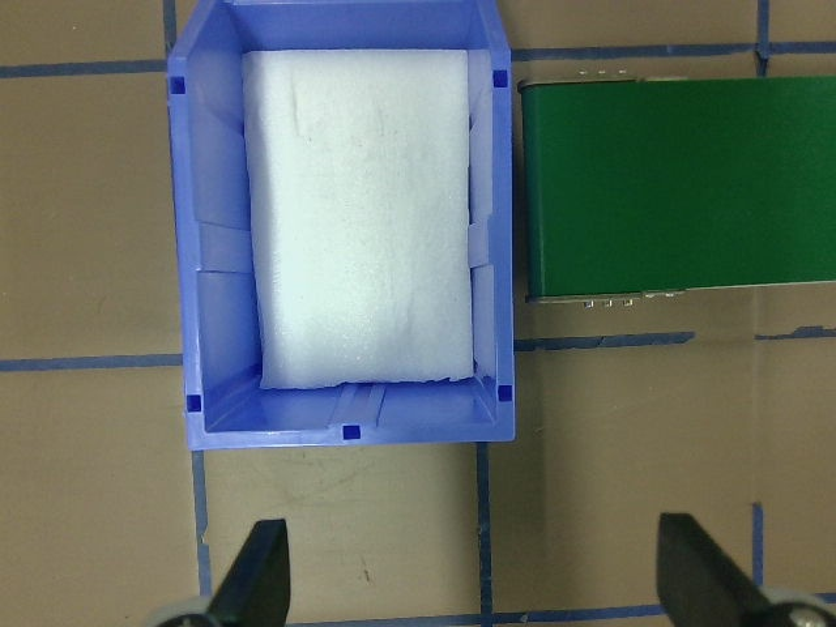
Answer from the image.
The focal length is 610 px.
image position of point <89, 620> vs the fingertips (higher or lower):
lower
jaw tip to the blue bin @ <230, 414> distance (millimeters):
284
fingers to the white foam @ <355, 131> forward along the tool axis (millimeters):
325
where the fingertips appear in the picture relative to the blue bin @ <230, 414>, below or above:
below
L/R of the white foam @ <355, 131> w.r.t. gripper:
left
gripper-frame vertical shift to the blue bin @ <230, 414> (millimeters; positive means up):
-37
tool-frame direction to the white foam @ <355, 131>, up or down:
up
